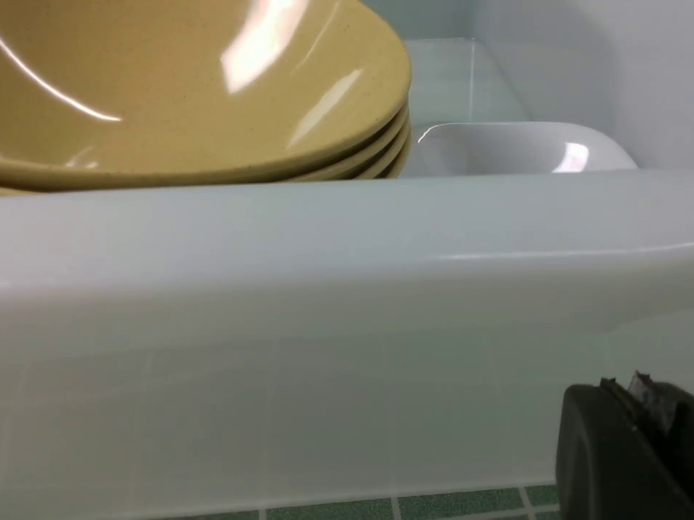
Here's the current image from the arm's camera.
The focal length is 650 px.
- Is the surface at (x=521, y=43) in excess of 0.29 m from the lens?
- Yes
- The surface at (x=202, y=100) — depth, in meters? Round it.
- 0.34 m from the camera.
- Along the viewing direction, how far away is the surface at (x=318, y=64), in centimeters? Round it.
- About 33 cm.
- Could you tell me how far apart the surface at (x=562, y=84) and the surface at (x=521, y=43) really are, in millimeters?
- It comes to 85 mm.
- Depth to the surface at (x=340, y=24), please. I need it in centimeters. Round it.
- I'd estimate 33 cm.
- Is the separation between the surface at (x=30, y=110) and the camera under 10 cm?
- No
